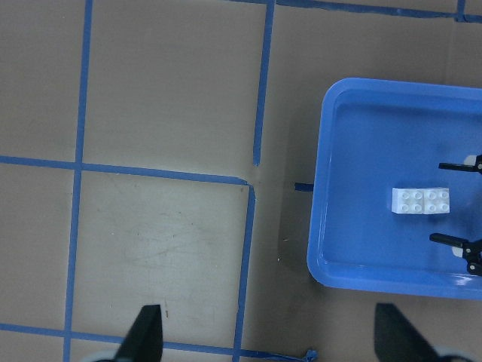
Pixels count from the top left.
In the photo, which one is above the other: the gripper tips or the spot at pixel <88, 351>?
The gripper tips.
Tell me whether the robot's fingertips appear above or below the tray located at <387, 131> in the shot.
Below.
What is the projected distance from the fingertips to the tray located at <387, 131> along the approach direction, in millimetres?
Approx. 313 millimetres.
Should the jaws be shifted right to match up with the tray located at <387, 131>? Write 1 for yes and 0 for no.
1
